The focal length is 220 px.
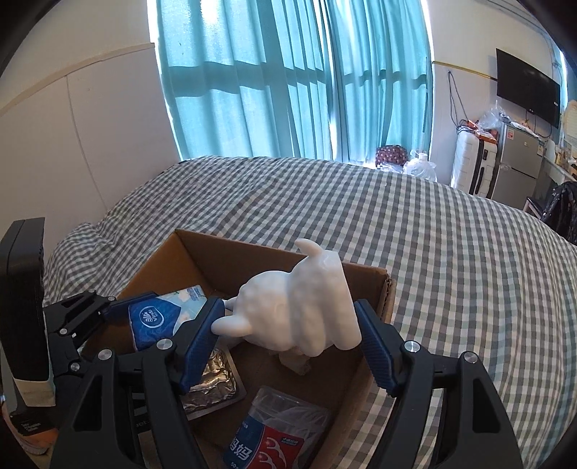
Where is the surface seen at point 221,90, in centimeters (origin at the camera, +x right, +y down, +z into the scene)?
(-30.9, -70.5, 81.9)

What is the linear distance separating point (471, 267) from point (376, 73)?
2.01 metres

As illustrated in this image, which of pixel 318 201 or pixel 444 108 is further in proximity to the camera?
pixel 444 108

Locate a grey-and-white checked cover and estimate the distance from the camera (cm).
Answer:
(450, 253), 24.6 cm

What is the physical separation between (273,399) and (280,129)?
134.0cm

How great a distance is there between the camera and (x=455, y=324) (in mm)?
183

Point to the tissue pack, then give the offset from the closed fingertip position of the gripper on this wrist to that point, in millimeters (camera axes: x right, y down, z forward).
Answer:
(155, 318), offset (-105, 23, 16)

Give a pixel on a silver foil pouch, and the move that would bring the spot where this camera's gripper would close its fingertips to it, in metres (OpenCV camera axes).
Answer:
[213, 381], offset (-0.068, 0.088, 0.034)

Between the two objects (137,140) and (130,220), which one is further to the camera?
(137,140)

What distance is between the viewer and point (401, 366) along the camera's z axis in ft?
0.21

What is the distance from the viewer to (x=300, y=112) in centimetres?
134.1

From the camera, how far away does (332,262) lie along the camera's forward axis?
0.09 meters

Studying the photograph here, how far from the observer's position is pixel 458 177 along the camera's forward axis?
1209mm

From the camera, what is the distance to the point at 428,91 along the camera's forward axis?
1264 mm

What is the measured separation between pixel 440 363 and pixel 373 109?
215.9 centimetres

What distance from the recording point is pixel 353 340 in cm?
8.7

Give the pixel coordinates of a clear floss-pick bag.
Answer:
(274, 430)

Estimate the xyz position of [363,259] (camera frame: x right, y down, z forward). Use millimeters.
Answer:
(97, 21, 276)

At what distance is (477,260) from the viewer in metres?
0.22

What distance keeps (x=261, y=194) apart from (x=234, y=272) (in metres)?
0.23

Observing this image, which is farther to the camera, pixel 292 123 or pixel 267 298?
pixel 292 123
